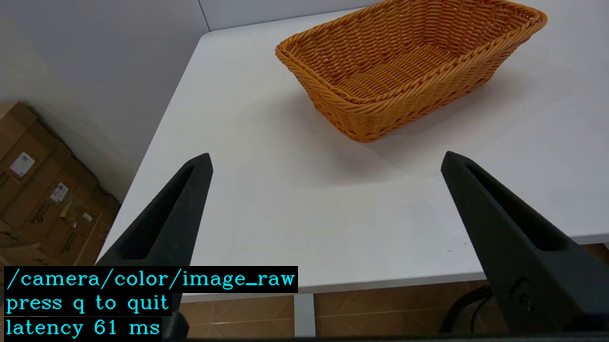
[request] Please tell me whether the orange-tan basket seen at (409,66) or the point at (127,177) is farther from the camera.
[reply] point at (127,177)
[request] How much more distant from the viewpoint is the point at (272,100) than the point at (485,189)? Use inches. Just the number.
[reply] 14.7
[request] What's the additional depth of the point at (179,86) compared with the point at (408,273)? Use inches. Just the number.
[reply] 10.4
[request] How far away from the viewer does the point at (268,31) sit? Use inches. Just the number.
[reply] 24.8
